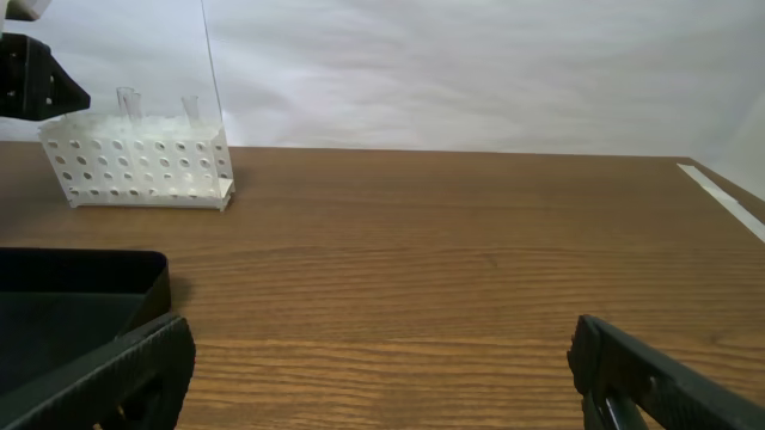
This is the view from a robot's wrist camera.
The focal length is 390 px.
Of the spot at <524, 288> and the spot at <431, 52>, the spot at <524, 288> is lower.
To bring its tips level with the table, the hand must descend 17.4 centimeters.
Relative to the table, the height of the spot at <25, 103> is 14.1 centimeters.
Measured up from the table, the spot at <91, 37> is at 15.4 centimeters.
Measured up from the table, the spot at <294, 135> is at 2.0 centimeters.
